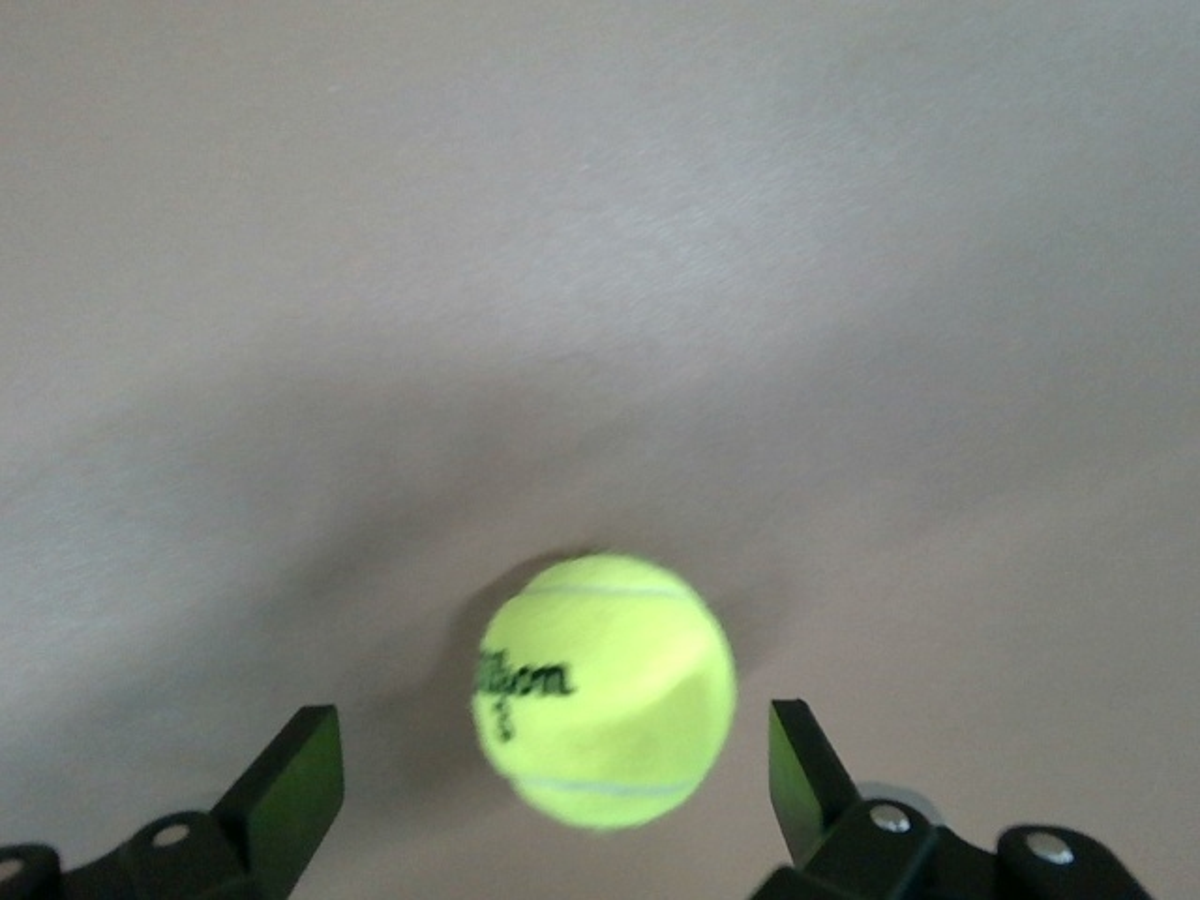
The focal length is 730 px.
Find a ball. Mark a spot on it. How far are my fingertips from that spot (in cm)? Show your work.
Where the fingertips would meet: at (556, 717), depth ≈ 16.4 cm
Ball: at (606, 679), depth ≈ 17.0 cm
Forward = object depth - fingertip depth = 17.0 - 16.4 = 0.6 cm
Right of the fingertips ≈ 1.1 cm
Down from the fingertips ≈ -0.7 cm
Distance = sqrt(forward^2 + right^2 + down^2) = sqrt(0.6^2 + 1.1^2 + (-0.7)^2) = 1.4 cm
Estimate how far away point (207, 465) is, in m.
0.208
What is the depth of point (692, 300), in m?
0.217
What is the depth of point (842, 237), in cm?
21.9
